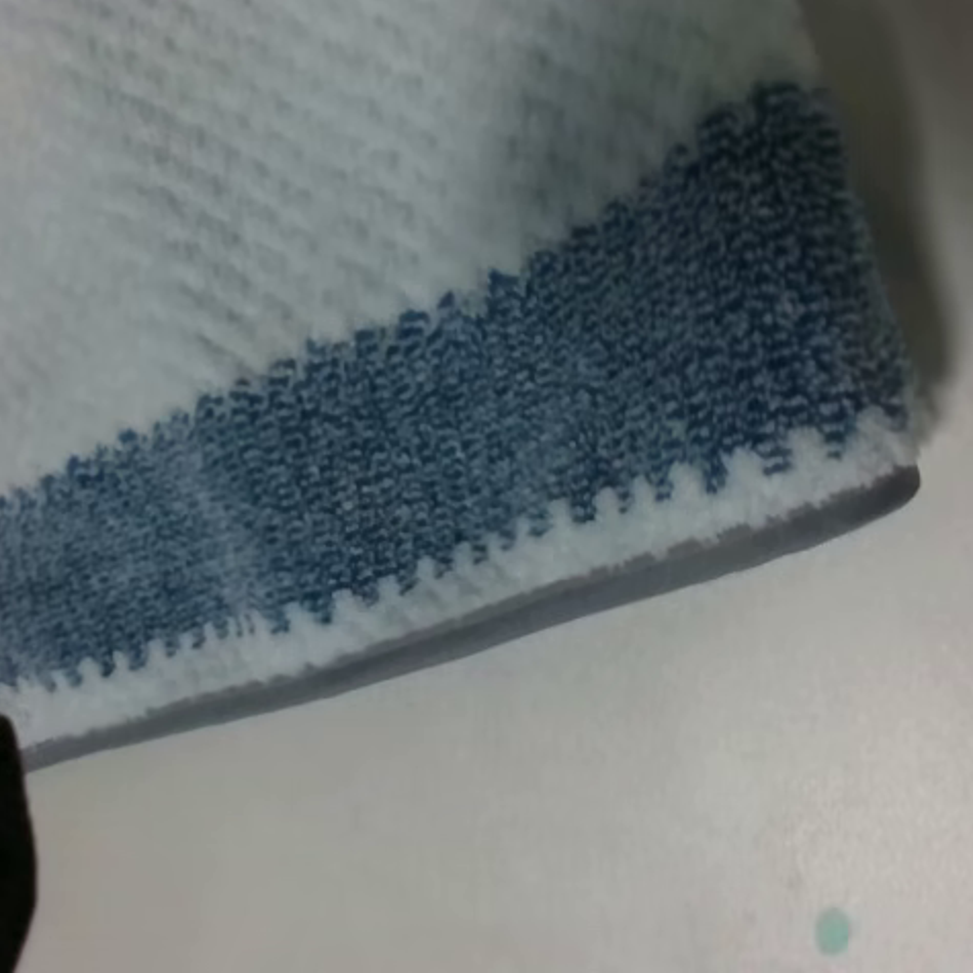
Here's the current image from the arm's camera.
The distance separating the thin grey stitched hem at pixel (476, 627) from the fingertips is 4in.
